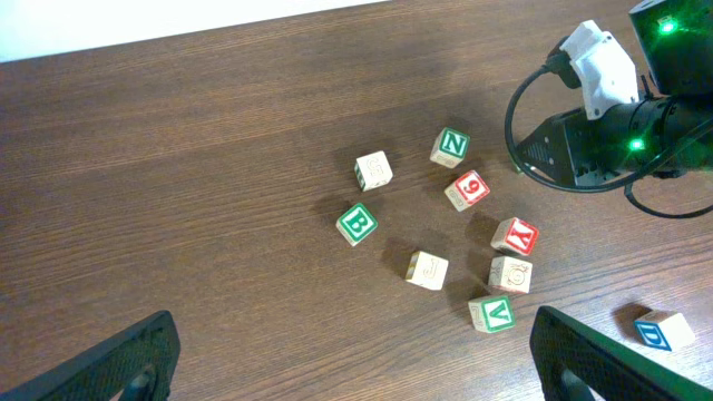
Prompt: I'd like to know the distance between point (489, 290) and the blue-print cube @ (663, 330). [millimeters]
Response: 175 mm

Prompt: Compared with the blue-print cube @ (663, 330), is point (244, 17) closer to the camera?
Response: no

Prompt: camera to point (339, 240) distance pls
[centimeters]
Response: 38.7 cm

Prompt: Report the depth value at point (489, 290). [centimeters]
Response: 39.0 cm

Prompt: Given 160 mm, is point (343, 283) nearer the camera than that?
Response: no

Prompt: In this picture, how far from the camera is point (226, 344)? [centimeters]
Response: 34.9 cm

